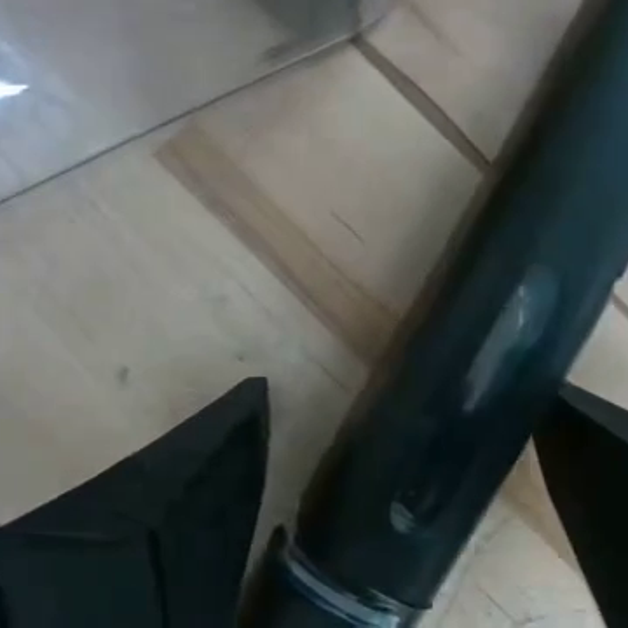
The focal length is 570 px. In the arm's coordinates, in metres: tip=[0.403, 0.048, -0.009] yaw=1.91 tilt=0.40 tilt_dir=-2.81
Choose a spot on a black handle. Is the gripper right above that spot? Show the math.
Black handle: pixel (503, 349)
Where the gripper would land: (414, 407)
Offset right in the picture ≈ 0.011 m
Offset up in the picture ≈ 0.012 m
Picture right, in the arm's axes = (cos(yaw), sin(yaw)) = (cos(1.91), sin(1.91)) = (-0.333, 0.943)
Picture up, in the arm's axes = (-sin(yaw), cos(yaw)) = (-0.943, -0.333)
Move = offset right × picture right + offset up × picture up = 0.011 × (-0.333, 0.943) + 0.012 × (-0.943, -0.333) = (-0.015, 0.006) m
New position = tip + move = (0.403, 0.048) + (-0.015, 0.006) = (0.388, 0.054) m
Distance to move = √((-0.015)² + 0.006²) = 0.016 m
Lined up (within 0.02 m)? 0.016 < 0.02, so yes
